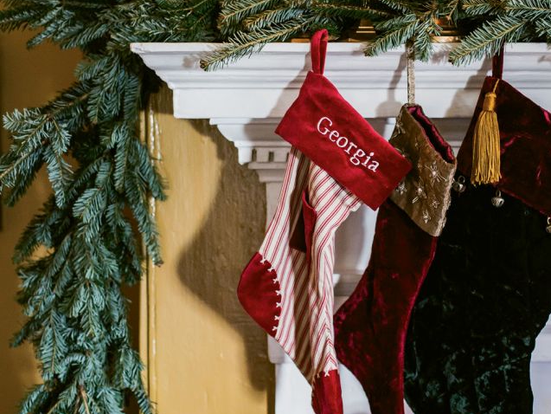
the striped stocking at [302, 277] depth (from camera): 1.42 metres
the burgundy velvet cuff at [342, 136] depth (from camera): 1.38 metres
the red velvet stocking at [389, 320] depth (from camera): 1.39 metres
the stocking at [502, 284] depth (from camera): 1.38 metres
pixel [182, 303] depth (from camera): 1.55 metres
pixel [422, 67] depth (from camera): 1.41 metres
